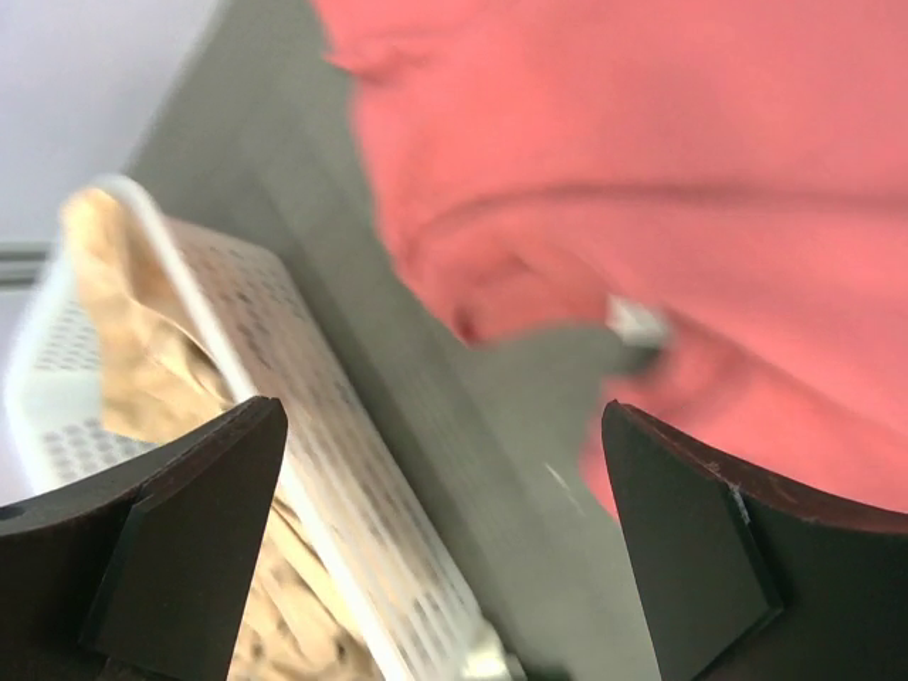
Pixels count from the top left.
Can you tell me whether the cloth at x=685, y=159 is more than 0.3 m from the gripper's fingertips in a straight line?
no

In the image, going from the cloth at x=685, y=159 to the basket at x=412, y=602, is the direction up or down?
down

Which horizontal direction in the frame leads the basket at x=412, y=602 to the cloth at x=685, y=159?
right

